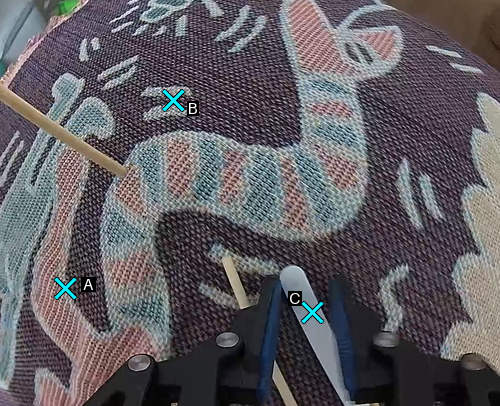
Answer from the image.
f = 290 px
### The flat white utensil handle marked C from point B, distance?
Roughly 5.3 in

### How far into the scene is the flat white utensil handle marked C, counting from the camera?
Roughly 4.6 in

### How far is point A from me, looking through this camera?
Roughly 5.2 in

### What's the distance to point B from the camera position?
Roughly 6.2 in

